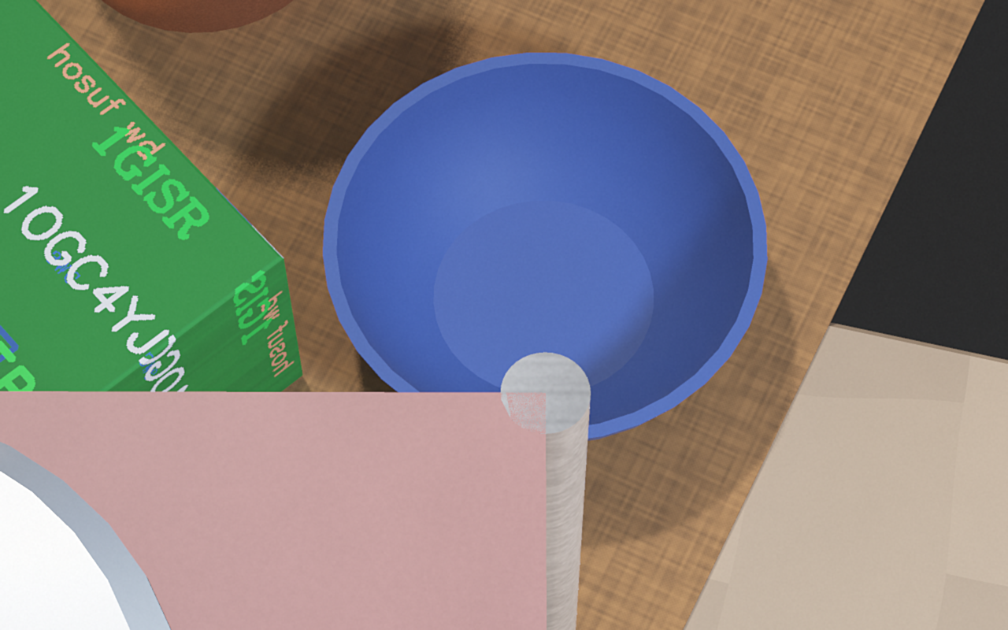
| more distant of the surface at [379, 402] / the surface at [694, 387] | The surface at [694, 387]. |
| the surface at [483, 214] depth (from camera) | 0.600 metres. |
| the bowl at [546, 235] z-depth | 0.598 metres. |
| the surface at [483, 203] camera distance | 0.600 metres. |
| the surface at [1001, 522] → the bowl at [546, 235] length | 0.121 metres. |
